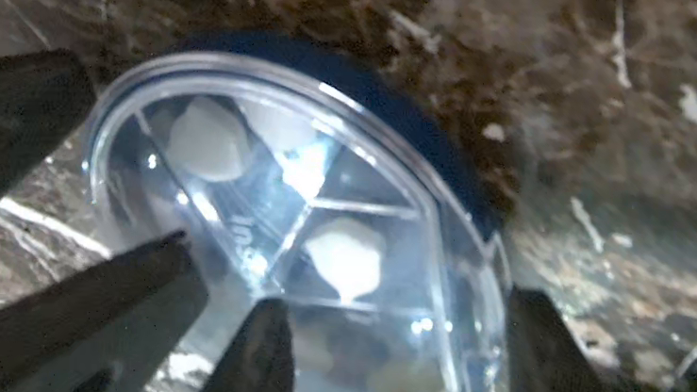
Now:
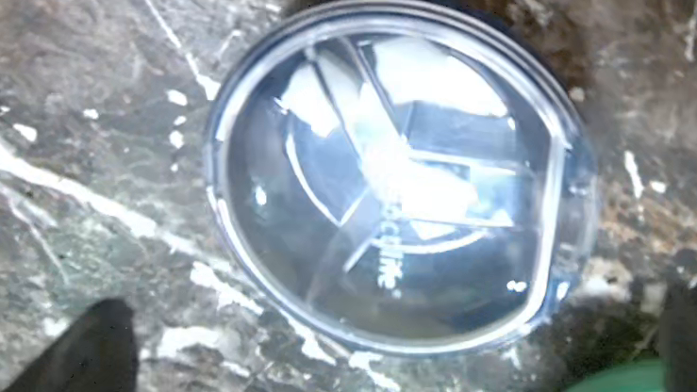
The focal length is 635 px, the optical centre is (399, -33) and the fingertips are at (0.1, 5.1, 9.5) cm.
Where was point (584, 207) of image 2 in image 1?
[481, 281]
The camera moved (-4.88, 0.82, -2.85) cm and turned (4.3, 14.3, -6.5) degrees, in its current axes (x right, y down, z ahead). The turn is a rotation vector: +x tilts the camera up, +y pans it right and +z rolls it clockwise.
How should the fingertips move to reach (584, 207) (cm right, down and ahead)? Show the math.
In image 1: (481, 281)
Lens distortion: small
Corrected for the turn = (481, 281) rotated by (-4.3, -14.3, 6.5) degrees = (281, 343)
Shift in x = 281 - 584 = -303 px
Pixels from centre = 281 - 399 = -118 px
Depth = (focal length * move right - pixels from centre * move ahead) / shift = (635 * (-4.88) - (-118) * (-2.85)) / (-303) = (-3098.8 - 336.3) / (-303) = -3435.1 / (-303) = 11.3 cm
Right of the camera: about 3.3 cm
Down from the camera: about 4.0 cm
Offset = (right, down, depth) - fingertips = (3.3, 4.0, 11.3) - (0.1, 5.1, 9.5) = (3.2, -1.1, 1.8) cm
If I closed now, would that point be between the fingertips? no
